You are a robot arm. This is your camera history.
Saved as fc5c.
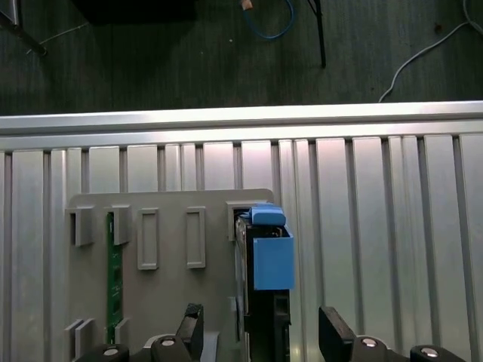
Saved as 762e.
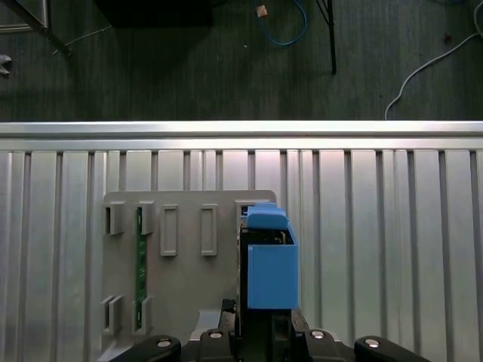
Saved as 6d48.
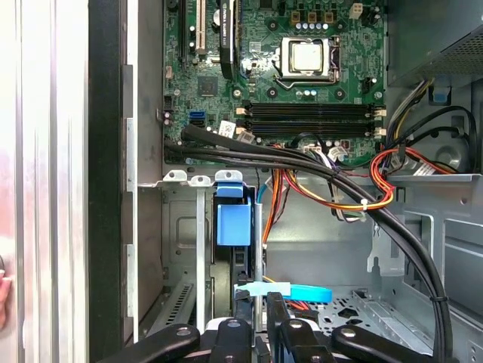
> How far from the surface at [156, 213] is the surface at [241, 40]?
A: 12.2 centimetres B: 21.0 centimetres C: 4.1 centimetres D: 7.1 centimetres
B
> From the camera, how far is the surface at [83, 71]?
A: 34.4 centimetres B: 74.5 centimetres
A
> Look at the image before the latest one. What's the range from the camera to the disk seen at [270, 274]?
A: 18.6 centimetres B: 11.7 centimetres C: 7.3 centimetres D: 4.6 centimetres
B
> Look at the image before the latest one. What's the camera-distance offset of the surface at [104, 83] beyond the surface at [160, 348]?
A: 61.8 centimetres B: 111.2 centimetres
B
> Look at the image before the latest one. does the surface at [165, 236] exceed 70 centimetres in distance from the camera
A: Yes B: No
B
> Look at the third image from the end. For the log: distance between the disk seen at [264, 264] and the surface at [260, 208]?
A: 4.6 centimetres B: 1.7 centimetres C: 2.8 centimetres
C
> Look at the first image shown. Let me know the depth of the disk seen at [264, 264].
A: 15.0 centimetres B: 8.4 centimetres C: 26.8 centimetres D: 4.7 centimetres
A
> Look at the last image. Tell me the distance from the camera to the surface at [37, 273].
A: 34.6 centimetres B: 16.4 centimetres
A
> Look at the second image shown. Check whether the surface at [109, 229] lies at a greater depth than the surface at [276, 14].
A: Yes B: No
B
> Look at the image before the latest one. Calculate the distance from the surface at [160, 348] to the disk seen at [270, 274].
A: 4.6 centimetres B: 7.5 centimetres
A
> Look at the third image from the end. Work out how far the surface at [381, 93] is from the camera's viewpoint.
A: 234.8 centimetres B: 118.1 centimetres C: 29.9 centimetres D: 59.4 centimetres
B
